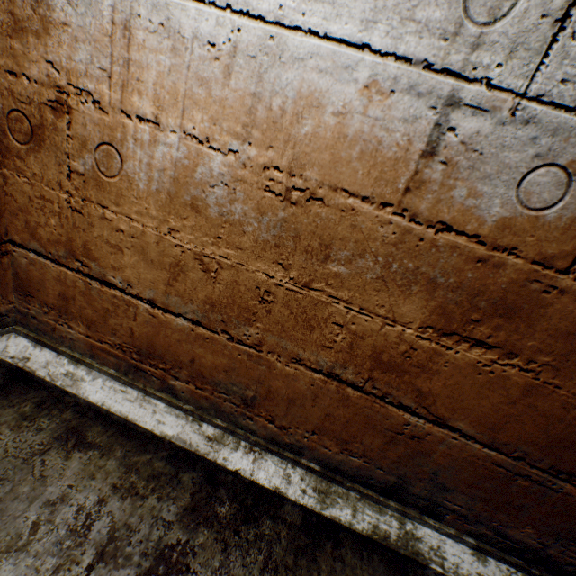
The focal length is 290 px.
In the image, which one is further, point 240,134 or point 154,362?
point 154,362

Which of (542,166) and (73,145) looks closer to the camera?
(542,166)

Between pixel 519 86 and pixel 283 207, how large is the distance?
65 cm

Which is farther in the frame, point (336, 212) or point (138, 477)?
point (138, 477)

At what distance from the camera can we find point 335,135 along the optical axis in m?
0.81

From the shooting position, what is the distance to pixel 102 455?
119cm

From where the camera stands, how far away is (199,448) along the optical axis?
4.23 feet

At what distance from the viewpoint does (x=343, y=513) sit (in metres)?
1.22

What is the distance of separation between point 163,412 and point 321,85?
55.7 inches

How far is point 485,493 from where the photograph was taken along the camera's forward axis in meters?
1.10

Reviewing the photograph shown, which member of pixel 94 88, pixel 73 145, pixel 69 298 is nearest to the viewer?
pixel 94 88

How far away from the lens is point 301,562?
1082mm

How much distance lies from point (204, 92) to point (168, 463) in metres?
1.42

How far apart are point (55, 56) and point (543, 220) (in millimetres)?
1542

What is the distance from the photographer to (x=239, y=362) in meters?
1.17

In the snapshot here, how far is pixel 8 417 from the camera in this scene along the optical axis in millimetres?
1213

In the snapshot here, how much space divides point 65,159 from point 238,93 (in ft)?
2.33

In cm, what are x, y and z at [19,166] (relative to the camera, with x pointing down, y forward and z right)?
(-47, 111, -103)

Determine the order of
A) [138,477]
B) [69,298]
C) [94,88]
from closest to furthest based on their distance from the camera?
[94,88] → [138,477] → [69,298]

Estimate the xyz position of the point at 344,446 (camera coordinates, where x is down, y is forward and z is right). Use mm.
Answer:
(656, 1189, 232)

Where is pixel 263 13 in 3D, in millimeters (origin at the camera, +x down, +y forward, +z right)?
(-719, 756, -65)

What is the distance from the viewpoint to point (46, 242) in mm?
1205

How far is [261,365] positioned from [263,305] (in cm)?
27
